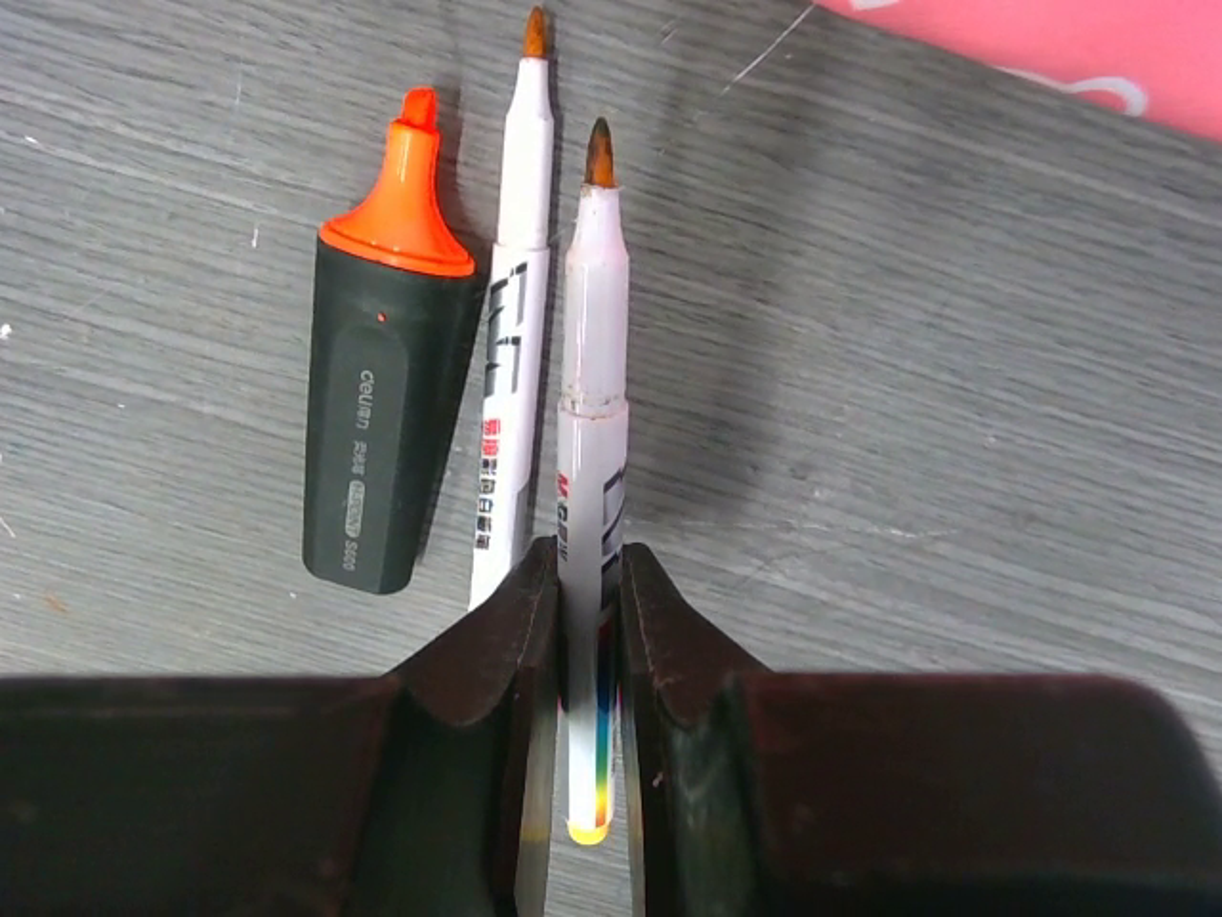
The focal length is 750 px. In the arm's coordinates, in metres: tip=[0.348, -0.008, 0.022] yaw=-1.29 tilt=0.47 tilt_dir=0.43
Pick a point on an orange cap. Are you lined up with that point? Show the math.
Orange cap: pixel (396, 228)
Going straight down, the gripper lands at: (589, 556)
Error right in the picture ≈ -0.031 m
Error up in the picture ≈ 0.063 m
Picture right, in the arm's axes = (cos(yaw), sin(yaw)) = (cos(-1.29), sin(-1.29)) = (0.277, -0.961)
Picture up, in the arm's axes = (-sin(yaw), cos(yaw)) = (0.961, 0.277)
Move = error right × picture right + error up × picture up = -0.031 × (0.277, -0.961) + 0.063 × (0.961, 0.277) = (0.052, 0.047) m
Goal = tip + move = (0.348, -0.008) + (0.052, 0.047) = (0.400, 0.039) m
Length of the move = √(0.052² + 0.047²) = 0.070 m
Lined up (within 0.02 m)? 0.070 ≥ 0.02, so no
